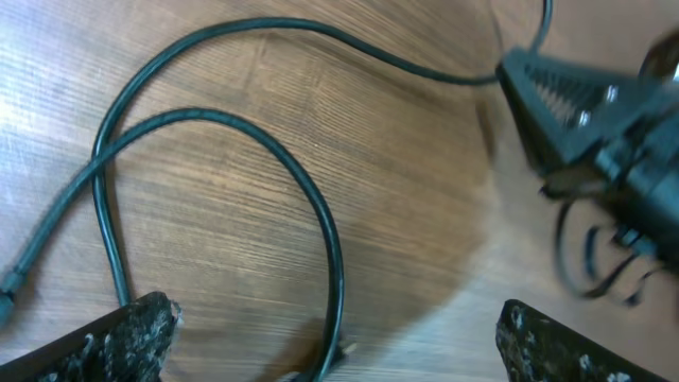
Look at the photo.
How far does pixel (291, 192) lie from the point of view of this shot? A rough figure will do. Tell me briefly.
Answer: 204 millimetres.
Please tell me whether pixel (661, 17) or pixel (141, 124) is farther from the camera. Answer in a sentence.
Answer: Pixel (661, 17) sits farther back.
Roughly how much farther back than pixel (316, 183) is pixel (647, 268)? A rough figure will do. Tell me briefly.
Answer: Looks like 210 millimetres.
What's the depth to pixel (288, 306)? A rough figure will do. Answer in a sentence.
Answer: I'd say 203 millimetres.
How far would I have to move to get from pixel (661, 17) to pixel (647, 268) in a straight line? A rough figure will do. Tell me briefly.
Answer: roughly 319 millimetres
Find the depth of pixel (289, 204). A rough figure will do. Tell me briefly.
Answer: Depth: 204 millimetres.
